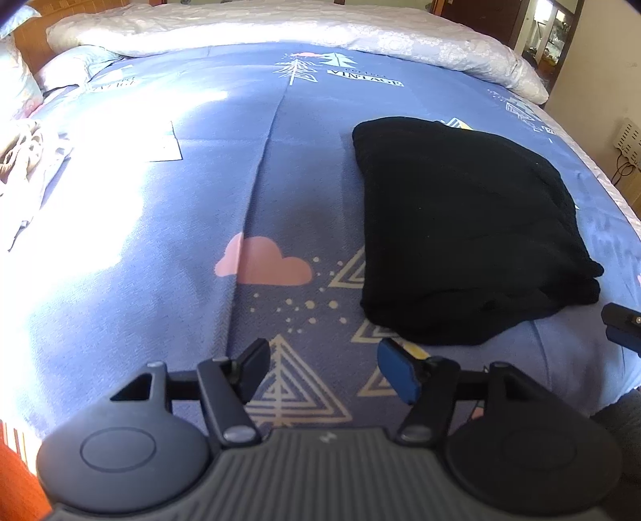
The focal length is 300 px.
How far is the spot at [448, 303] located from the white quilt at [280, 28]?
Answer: 855 millimetres.
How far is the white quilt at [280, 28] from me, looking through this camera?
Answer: 608 millimetres.
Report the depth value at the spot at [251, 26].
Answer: 601 millimetres.
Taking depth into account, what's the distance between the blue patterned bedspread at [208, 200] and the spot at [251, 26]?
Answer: 744 millimetres.
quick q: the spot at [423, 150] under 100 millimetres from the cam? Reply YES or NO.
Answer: NO.
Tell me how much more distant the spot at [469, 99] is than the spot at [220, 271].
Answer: 348 millimetres.
